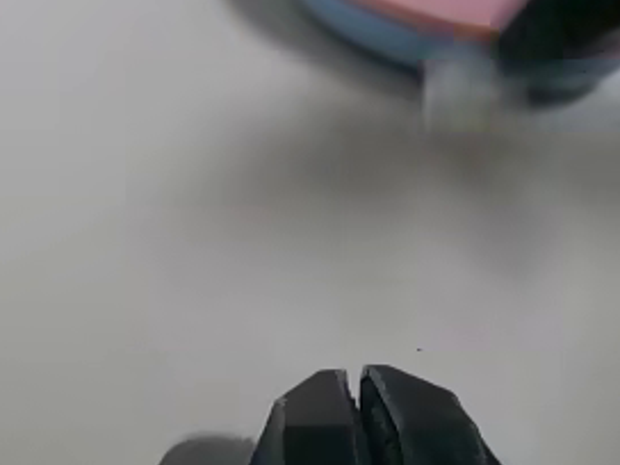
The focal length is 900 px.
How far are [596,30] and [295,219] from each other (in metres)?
0.109

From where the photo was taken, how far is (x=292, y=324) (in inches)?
9.79

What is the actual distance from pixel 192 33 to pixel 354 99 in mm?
76

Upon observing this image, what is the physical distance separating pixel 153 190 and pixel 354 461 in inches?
8.77

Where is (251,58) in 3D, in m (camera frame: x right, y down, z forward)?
(-0.024, -0.071, 0.379)

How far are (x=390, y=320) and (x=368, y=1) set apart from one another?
16.6 centimetres

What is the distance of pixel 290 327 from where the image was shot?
0.248m

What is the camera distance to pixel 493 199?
328mm

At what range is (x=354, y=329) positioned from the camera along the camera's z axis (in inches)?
9.95

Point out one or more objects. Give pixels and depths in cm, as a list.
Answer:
- light blue plate (384, 23): 38.2 cm

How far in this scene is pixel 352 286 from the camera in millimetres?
269

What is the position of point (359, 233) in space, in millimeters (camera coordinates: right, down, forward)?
(16, 1, 292)

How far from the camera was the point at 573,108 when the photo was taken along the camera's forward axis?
0.408 m

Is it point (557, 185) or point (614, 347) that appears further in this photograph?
point (557, 185)

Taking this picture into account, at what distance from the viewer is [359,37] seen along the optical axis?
39.6 centimetres

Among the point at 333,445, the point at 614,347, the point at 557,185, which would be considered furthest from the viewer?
the point at 557,185

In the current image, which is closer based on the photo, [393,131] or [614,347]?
[614,347]

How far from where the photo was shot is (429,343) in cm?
25.5
